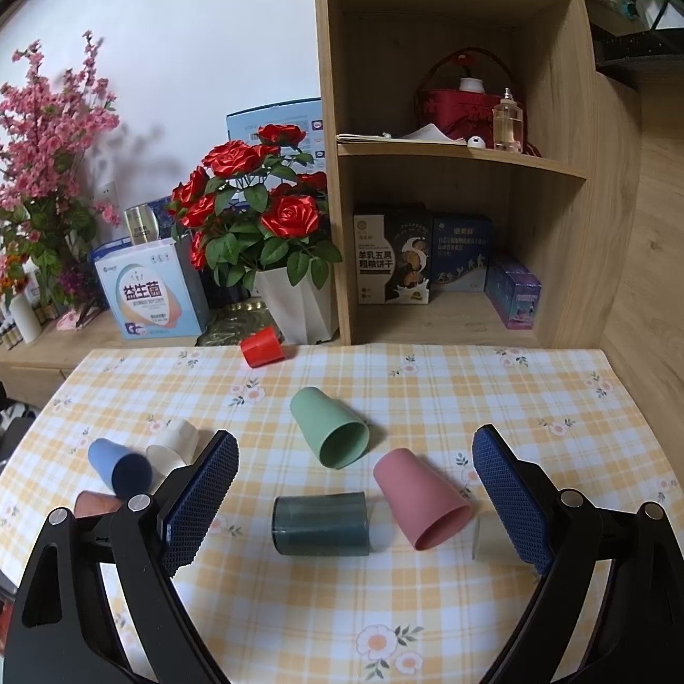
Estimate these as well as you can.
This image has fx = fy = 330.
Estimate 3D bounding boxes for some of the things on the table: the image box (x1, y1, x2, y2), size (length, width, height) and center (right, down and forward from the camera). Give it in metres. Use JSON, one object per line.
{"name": "dark green cup", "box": [271, 492, 370, 557], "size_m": [0.089, 0.050, 0.068], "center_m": [-0.020, 0.189, 0.282]}
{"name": "pink cup", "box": [374, 448, 473, 551], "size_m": [0.108, 0.072, 0.071], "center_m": [0.074, 0.166, 0.301]}
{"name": "light green cup", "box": [290, 387, 369, 469], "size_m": [0.088, 0.078, 0.070], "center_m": [-0.016, 0.103, 0.406]}

